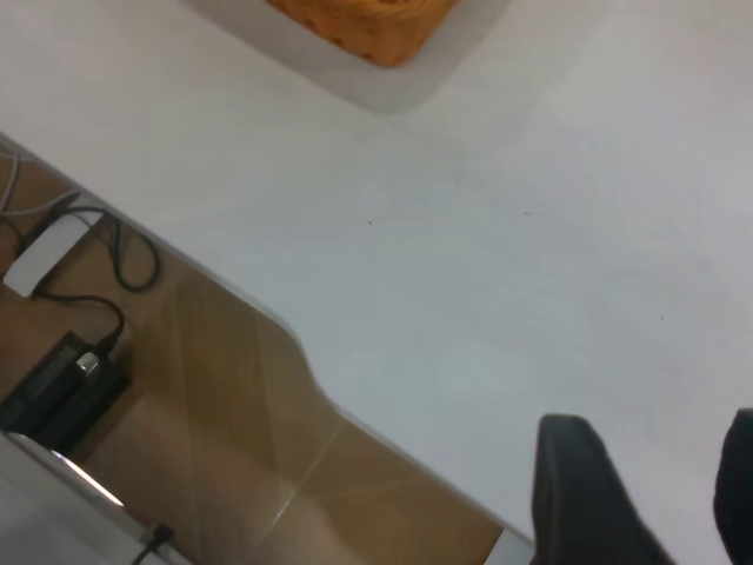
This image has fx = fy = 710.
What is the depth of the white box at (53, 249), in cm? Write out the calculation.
Actual size ≈ 6.2 cm
Edges: (39, 236), (62, 257)
Apparent size = √((62 - 39)² + (257 - 236)²) = 31 px
Depth = focal length × actual size / apparent size = 710 × 6.2 / 31 = 142.0 cm
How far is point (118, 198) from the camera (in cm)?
46.0
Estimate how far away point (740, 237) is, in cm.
47.0
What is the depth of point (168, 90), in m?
0.49
